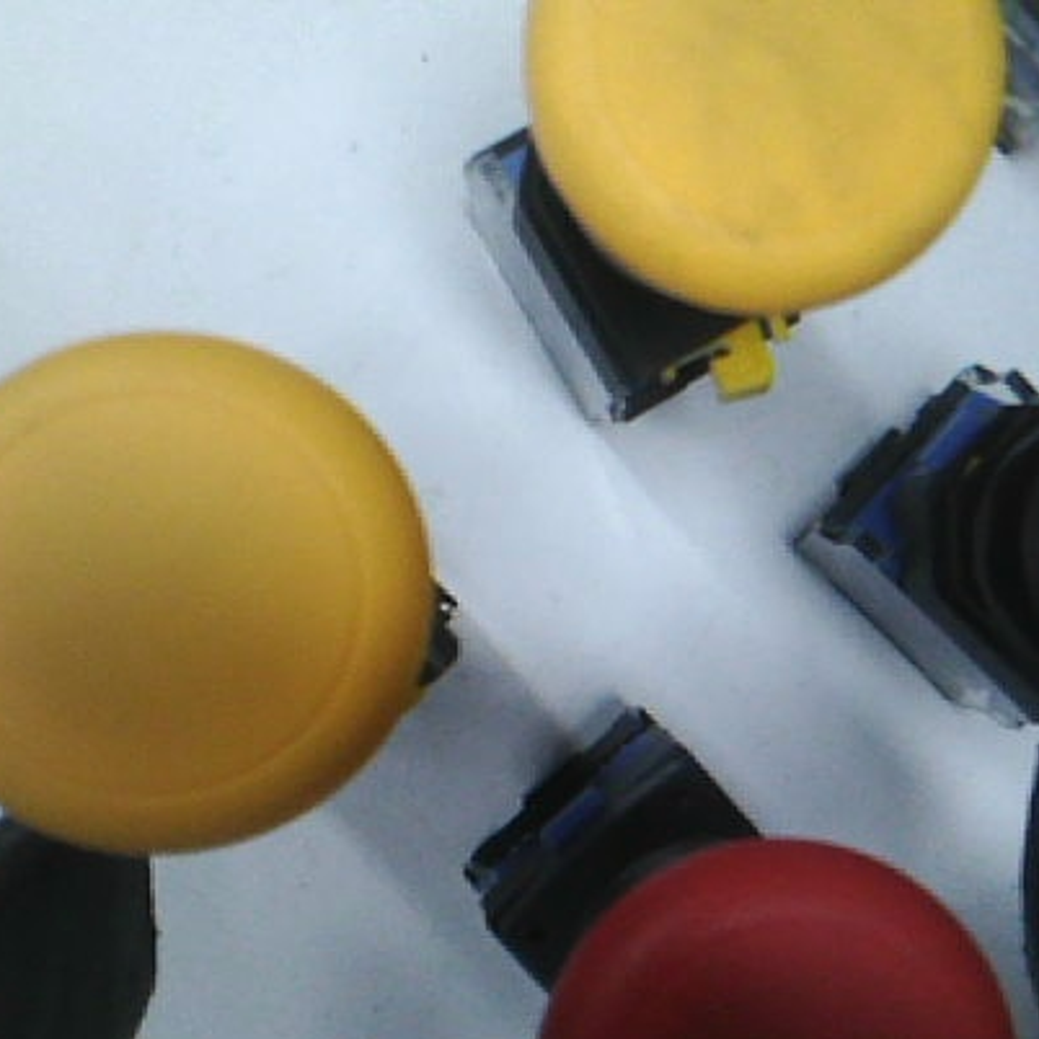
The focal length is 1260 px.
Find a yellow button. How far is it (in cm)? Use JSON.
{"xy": [161, 587], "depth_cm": 9.0}
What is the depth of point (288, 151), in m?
0.17
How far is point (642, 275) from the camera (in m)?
0.10
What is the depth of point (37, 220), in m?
0.16
